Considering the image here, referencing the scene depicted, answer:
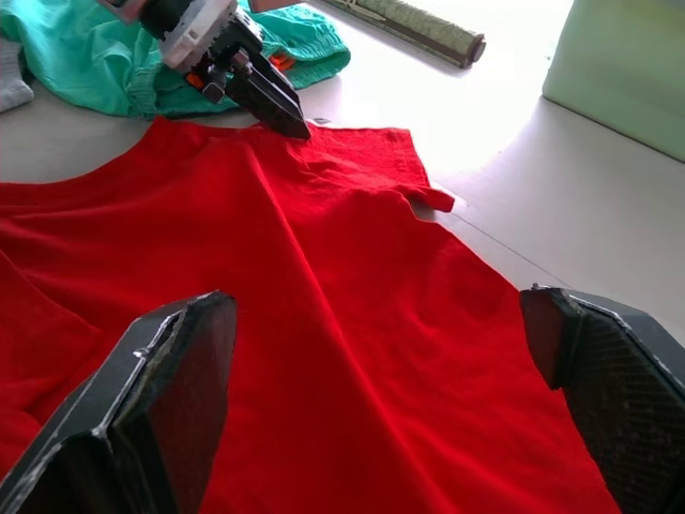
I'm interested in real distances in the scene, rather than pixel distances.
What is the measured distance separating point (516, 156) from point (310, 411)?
0.299 m

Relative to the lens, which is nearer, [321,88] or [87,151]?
[87,151]

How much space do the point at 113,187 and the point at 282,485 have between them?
8.57 inches

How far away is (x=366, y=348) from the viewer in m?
0.220

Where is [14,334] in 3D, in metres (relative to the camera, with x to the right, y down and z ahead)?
(-0.154, 0.037, 0.194)

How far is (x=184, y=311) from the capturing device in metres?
0.076

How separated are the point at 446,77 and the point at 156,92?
0.981 ft

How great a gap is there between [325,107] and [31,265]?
27.0 centimetres

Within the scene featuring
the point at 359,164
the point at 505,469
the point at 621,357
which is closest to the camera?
the point at 621,357

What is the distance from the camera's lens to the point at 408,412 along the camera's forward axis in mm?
197

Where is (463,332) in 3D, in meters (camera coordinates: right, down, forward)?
(0.068, 0.043, 0.234)

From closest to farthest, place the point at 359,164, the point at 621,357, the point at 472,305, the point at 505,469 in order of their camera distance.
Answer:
the point at 621,357, the point at 505,469, the point at 472,305, the point at 359,164

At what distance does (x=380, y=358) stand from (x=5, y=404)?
16.7 cm

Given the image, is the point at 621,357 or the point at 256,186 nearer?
the point at 621,357

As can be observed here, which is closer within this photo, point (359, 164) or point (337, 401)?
point (337, 401)

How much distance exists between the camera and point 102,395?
0.059m

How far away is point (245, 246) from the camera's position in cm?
24.9

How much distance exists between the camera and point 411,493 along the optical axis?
16.0 centimetres

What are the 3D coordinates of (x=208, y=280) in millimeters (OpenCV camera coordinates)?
(-76, 14, 238)

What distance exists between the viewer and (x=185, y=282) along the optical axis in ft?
0.773

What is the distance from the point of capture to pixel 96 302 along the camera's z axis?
0.710ft

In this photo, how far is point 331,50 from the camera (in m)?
0.425

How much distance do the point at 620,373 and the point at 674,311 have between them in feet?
0.858
